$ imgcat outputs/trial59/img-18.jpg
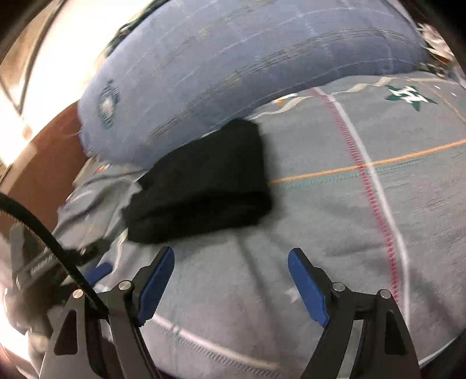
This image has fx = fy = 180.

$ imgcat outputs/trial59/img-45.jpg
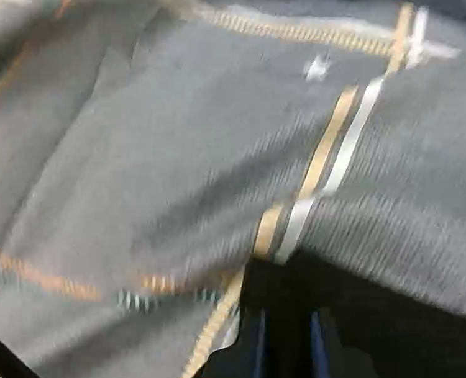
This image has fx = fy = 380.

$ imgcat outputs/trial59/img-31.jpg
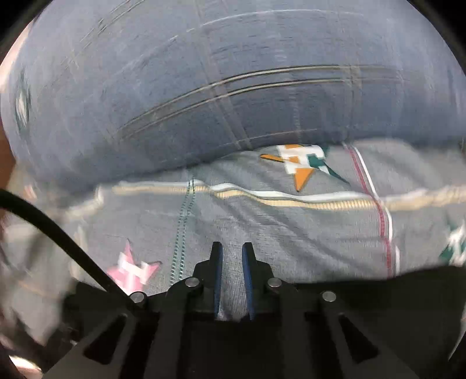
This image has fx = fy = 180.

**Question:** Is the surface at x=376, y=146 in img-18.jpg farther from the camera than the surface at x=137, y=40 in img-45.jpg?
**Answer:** Nope.

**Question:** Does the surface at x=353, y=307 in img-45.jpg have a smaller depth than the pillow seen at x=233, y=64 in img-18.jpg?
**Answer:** Yep.

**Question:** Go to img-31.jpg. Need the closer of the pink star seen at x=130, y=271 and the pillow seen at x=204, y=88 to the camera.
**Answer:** pillow

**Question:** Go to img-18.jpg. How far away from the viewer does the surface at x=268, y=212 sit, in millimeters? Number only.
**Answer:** 177

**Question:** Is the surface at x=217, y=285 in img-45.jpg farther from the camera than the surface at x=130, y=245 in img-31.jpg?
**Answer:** Nope.

